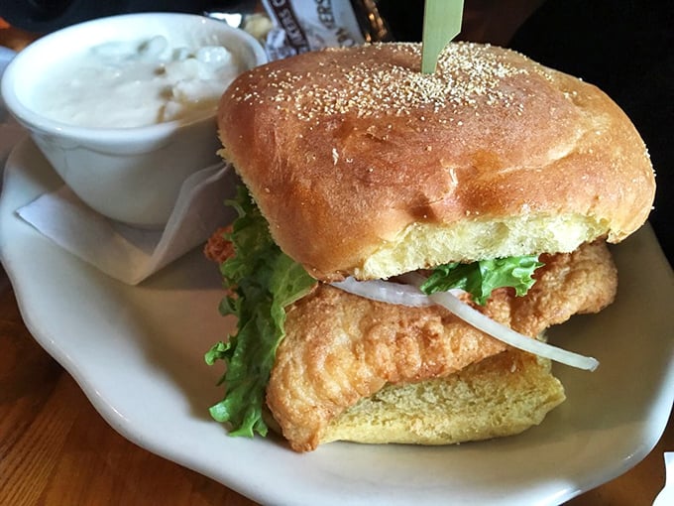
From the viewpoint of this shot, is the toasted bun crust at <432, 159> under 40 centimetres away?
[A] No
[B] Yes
B
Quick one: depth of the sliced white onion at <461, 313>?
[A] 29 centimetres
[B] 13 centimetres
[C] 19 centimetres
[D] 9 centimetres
A
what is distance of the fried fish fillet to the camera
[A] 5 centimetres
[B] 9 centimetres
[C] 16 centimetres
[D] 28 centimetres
D
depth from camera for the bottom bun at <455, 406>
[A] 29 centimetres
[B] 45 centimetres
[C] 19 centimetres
A
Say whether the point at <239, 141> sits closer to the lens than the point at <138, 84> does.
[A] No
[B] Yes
B
